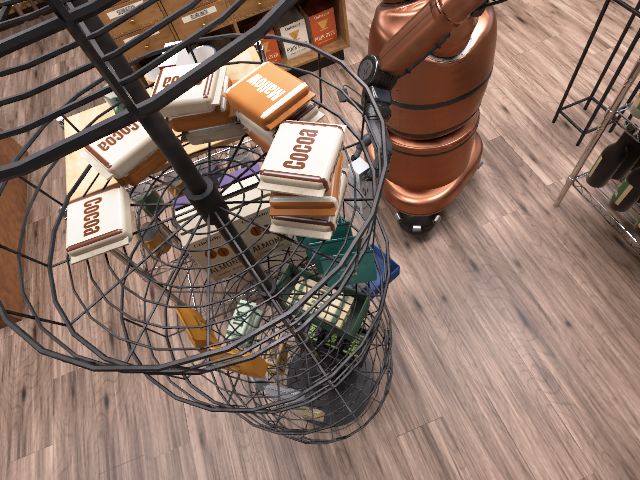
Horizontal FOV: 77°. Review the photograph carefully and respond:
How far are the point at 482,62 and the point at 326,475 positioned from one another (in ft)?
4.691

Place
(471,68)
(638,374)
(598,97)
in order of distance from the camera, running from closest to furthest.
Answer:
(471,68), (638,374), (598,97)

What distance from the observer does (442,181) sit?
157.9 cm

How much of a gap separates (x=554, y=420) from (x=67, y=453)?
181.1 centimetres

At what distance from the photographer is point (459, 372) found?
149.7 centimetres

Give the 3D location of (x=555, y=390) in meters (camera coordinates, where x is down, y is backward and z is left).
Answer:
(0.529, -1.418, -0.827)

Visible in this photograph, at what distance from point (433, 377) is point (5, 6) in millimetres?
1545

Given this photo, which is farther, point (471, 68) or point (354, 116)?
point (354, 116)

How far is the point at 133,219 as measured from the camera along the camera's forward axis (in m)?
2.126

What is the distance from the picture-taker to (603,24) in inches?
90.18

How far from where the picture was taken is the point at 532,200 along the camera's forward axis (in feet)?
5.922

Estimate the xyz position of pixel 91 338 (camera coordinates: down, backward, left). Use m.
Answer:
(0.443, -1.814, 1.027)

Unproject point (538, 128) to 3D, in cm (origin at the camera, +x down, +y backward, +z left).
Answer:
(-55.2, -199.9, -108.2)

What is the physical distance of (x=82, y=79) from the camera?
285.3 centimetres

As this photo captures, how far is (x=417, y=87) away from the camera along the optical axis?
1.201 meters

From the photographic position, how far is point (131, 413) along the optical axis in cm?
161.7

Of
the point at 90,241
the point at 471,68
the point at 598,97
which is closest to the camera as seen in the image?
the point at 90,241

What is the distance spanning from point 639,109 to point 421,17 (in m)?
0.935

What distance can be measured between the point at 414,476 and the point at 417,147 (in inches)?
44.29

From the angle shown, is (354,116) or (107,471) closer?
(107,471)

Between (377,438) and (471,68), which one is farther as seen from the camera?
(377,438)

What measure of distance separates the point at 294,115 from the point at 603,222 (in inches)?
67.10

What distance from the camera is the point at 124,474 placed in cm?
150.7
